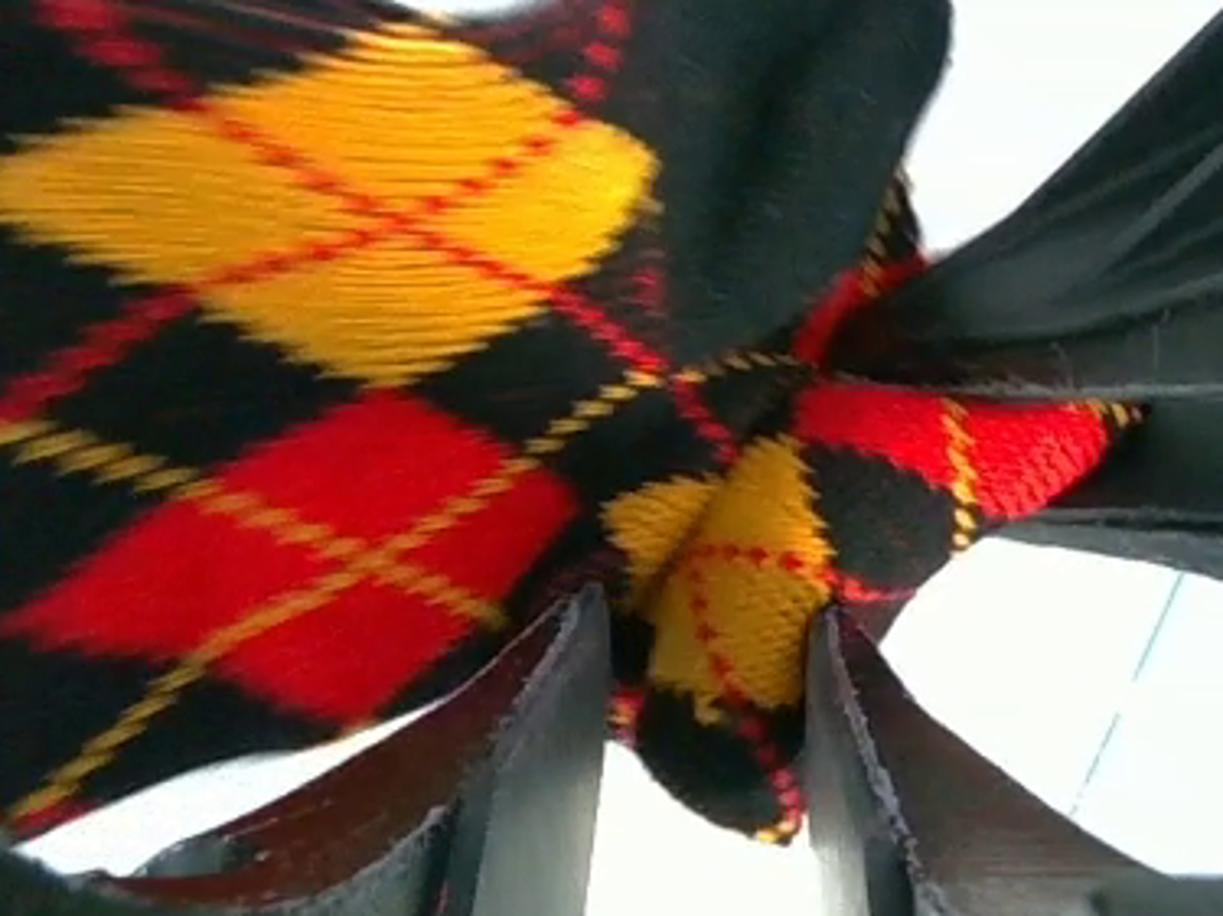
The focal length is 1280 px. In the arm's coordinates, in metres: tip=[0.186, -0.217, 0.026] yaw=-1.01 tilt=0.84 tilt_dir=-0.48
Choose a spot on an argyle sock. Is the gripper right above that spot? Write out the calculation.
Argyle sock: pixel (220, 324)
Going straight down, the gripper lands at: (704, 629)
Gap right in the image ≈ -0.043 m
Gap up in the image ≈ 0.046 m
Image right, in the arm's axes = (cos(yaw), sin(yaw)) = (cos(-1.01), sin(-1.01)) = (0.532, -0.847)
Image up, in the arm's axes = (-sin(yaw), cos(yaw)) = (0.847, 0.532)
Move = gap right * image right + gap up * image up = -0.043 * (0.532, -0.847) + 0.046 * (0.847, 0.532) = (0.016, 0.061) m
New position = tip + move = (0.186, -0.217) + (0.016, 0.061) = (0.202, -0.156) m
Distance to move = sqrt(0.016^2 + 0.061^2) = 0.063 m
Lined up (within 0.02 m)? 0.063 >= 0.02, so no
